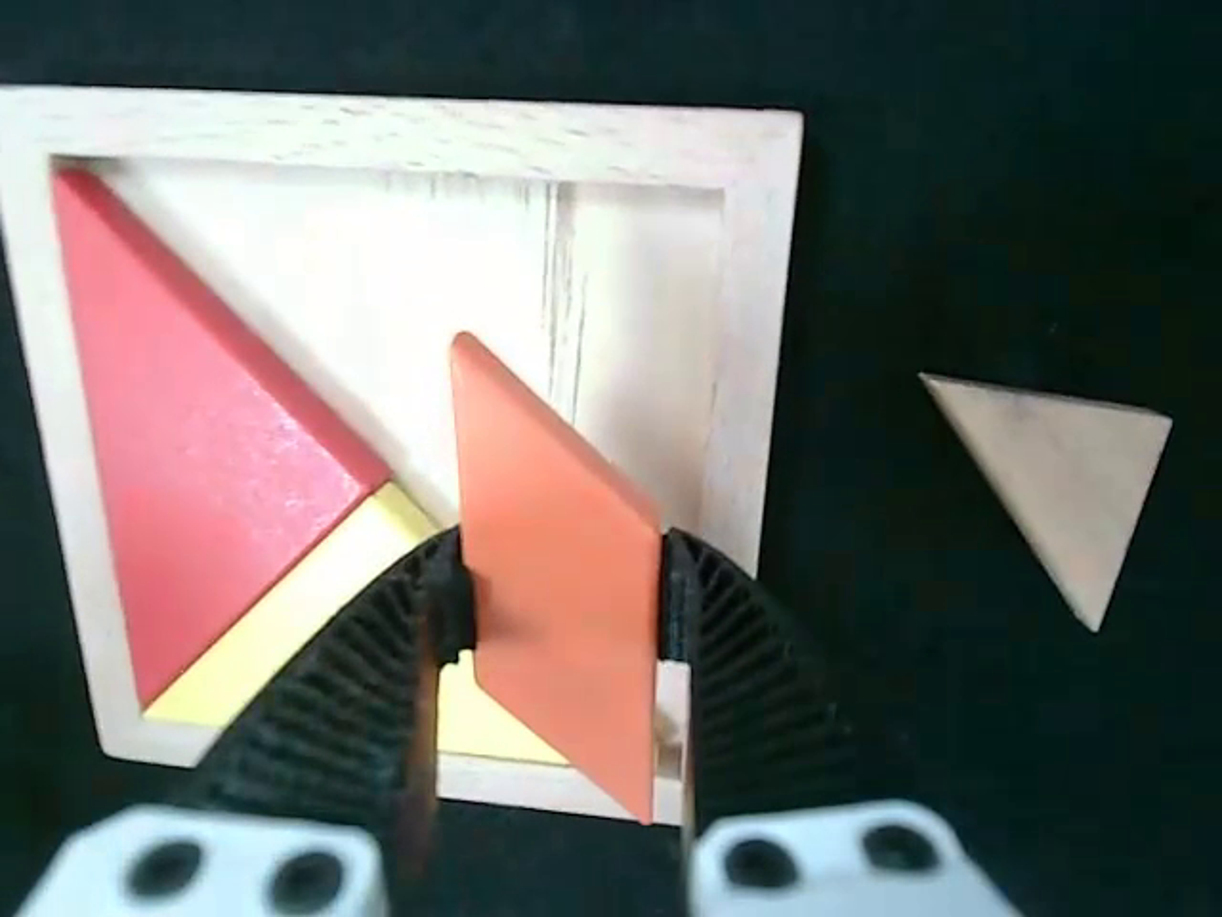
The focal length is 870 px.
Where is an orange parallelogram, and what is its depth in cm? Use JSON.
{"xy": [552, 514], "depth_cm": 11.2}
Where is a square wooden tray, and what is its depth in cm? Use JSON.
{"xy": [760, 308], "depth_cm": 12.9}
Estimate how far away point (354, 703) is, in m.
0.094
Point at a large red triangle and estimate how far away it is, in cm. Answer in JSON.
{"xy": [191, 449], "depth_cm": 14.5}
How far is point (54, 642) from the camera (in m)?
0.166
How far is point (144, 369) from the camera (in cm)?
14.1
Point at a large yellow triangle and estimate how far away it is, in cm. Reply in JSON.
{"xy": [287, 616], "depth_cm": 15.7}
